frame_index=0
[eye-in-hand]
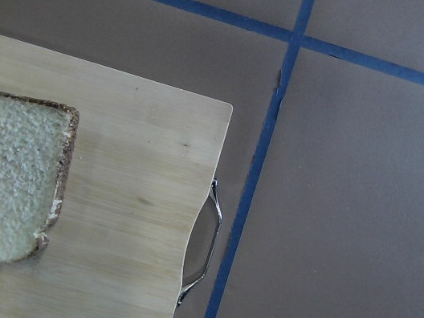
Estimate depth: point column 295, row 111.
13.0in

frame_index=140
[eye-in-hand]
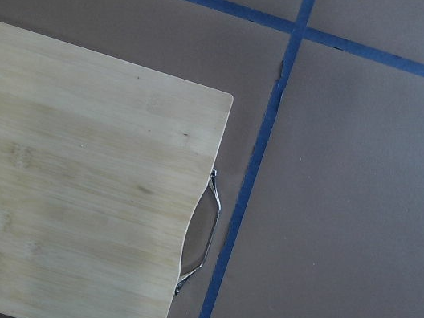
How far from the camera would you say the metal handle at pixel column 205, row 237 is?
13.1in

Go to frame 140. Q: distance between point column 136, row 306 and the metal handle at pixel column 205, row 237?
3.4in

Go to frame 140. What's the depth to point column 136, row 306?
12.8in

